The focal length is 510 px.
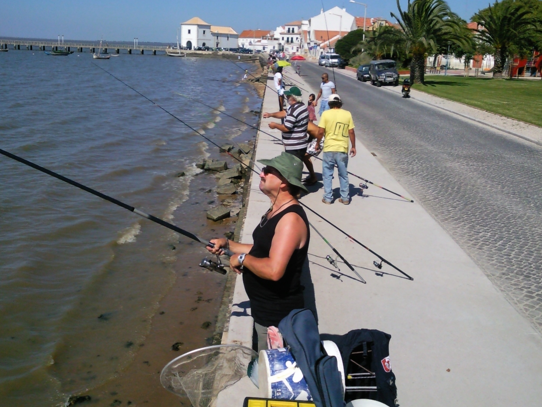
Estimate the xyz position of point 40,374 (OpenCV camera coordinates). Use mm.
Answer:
(-2414, 1787, 5350)

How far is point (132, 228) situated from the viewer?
951 cm

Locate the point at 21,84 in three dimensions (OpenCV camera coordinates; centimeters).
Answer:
(-1801, -862, 3691)

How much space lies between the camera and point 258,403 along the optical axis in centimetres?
239

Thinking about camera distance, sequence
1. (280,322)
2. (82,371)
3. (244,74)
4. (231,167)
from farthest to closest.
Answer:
(244,74), (231,167), (82,371), (280,322)

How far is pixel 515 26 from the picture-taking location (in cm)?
3368

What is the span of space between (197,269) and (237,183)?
5.00m

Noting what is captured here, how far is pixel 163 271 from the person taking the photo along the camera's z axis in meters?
7.60

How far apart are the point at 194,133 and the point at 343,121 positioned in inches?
558

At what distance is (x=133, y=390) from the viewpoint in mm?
5002

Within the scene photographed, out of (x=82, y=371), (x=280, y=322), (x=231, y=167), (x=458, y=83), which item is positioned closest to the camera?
(x=280, y=322)

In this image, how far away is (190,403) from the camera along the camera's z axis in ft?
15.8

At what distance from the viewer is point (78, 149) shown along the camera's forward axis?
52.6 feet

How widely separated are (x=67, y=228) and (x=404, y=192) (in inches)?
237

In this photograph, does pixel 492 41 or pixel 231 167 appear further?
pixel 492 41

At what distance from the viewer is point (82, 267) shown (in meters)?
7.78

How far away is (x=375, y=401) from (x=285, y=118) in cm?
570

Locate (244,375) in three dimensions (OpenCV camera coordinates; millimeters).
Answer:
(-178, 1142, 3402)

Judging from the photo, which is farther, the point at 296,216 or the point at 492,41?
the point at 492,41

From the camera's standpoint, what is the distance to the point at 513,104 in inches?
870

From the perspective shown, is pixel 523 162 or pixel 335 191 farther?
pixel 523 162

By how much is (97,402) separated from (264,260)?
9.51ft

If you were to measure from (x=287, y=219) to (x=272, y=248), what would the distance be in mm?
190
